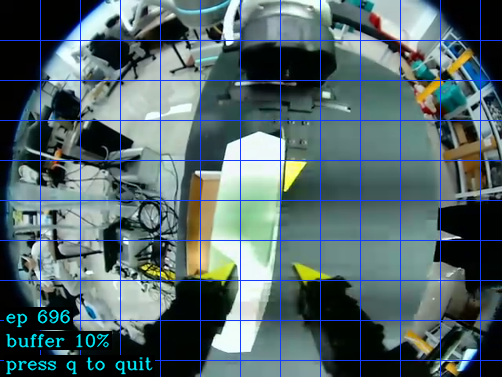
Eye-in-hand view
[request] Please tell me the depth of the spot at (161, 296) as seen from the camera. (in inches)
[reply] 40.8
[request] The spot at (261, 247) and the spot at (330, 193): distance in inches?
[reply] 8.9
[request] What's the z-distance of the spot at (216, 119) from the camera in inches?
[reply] 12.4
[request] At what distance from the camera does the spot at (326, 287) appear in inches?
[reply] 2.8
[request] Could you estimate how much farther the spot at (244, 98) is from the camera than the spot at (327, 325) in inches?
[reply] 3.5
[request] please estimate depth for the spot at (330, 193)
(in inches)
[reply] 11.6
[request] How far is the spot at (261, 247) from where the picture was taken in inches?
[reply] 4.7
